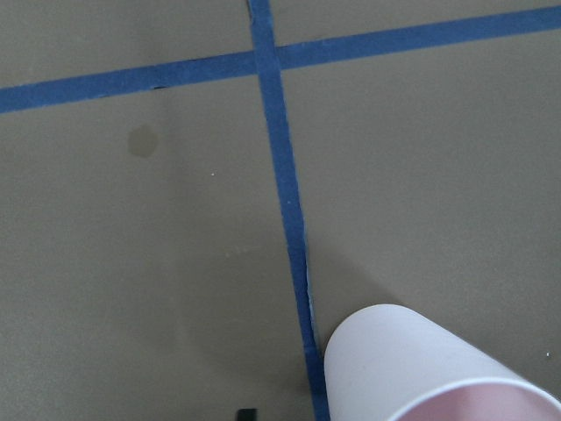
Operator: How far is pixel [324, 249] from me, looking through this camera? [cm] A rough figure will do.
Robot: 19 cm
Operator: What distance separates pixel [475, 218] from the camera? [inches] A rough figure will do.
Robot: 8 in
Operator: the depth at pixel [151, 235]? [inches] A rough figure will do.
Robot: 7 in
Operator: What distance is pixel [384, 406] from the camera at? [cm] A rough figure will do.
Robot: 13 cm
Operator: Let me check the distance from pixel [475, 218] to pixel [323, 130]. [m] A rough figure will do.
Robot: 0.09 m
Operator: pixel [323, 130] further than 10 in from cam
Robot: nope
